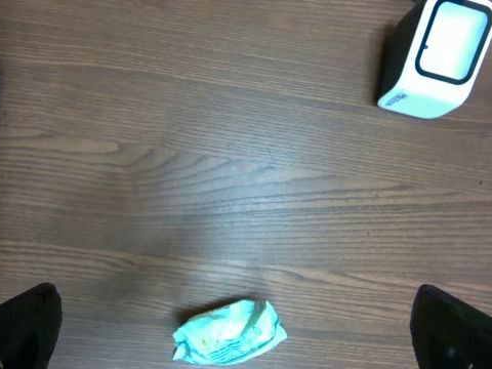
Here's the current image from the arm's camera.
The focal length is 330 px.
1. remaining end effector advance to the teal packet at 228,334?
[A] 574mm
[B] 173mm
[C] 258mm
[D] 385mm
B
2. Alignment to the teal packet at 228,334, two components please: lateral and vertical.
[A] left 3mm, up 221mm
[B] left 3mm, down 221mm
B
